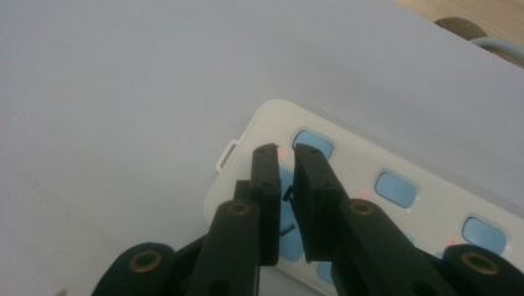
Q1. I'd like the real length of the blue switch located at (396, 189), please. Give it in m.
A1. 0.019 metres

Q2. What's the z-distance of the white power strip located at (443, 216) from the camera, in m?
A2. 0.119 metres

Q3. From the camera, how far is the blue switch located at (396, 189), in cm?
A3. 12.2 centimetres

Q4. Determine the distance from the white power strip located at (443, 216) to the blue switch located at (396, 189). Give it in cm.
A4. 2.3 centimetres

